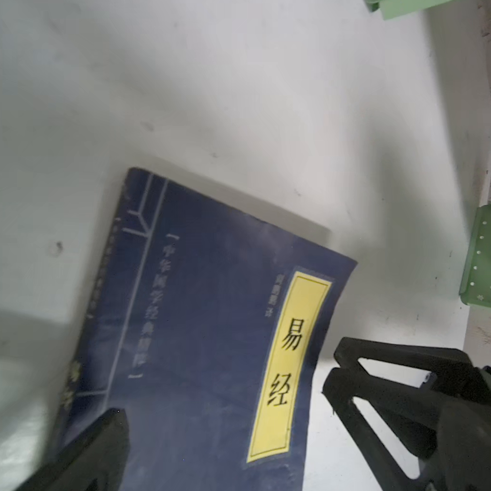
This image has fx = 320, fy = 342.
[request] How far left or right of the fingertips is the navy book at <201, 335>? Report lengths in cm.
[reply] 3.3 centimeters left
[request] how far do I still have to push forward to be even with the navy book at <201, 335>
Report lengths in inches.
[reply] about 1.6 inches
